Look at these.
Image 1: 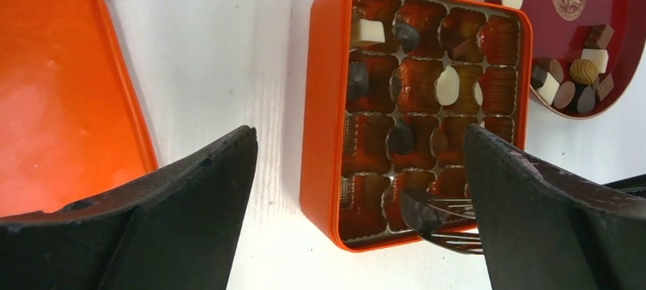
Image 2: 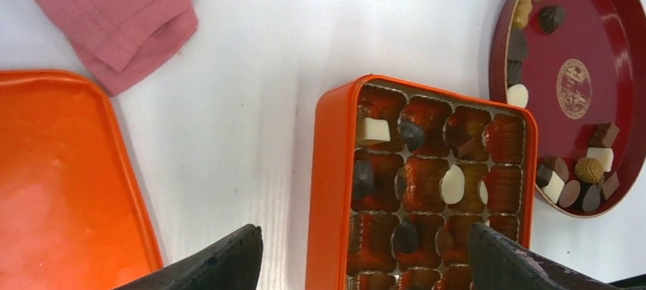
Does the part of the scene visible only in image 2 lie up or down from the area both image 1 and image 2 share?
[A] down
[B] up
B
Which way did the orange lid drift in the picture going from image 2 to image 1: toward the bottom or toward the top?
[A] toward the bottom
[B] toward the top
B
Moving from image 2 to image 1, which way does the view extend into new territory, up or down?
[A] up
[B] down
B
